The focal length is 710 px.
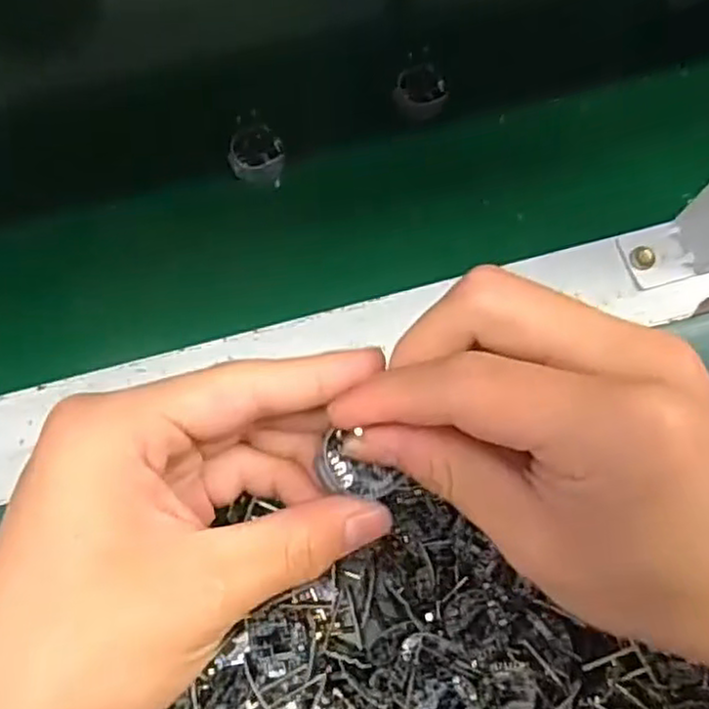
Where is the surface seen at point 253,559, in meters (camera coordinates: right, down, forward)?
(-0.026, 0.052, 0.181)

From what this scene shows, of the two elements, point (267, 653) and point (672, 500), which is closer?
point (672, 500)

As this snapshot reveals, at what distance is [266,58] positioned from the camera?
35.48 inches

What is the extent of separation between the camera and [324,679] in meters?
0.274

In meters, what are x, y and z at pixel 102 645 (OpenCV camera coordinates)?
(-0.058, 0.066, 0.162)

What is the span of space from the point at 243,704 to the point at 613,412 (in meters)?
0.192

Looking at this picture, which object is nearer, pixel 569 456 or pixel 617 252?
pixel 569 456

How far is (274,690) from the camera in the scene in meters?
0.271

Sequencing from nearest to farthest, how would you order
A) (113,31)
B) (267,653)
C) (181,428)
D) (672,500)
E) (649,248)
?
(672,500), (181,428), (267,653), (649,248), (113,31)

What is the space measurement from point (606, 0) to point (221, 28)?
45.8 centimetres

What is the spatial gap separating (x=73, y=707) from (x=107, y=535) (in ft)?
0.124

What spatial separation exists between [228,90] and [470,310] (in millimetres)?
829

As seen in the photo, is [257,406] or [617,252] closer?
[257,406]

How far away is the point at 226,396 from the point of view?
18.6cm

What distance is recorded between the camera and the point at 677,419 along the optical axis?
0.158 metres

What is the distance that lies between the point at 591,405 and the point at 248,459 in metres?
0.106

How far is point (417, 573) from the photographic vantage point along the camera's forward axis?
0.949ft

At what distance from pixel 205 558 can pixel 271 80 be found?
0.846 meters

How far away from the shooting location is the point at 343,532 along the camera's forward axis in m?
0.197

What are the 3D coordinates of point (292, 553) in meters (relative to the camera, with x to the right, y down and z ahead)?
(-0.016, 0.051, 0.186)

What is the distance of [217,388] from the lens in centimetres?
18.5

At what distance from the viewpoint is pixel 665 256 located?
35.7cm

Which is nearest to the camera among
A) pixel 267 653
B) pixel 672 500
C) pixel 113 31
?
pixel 672 500
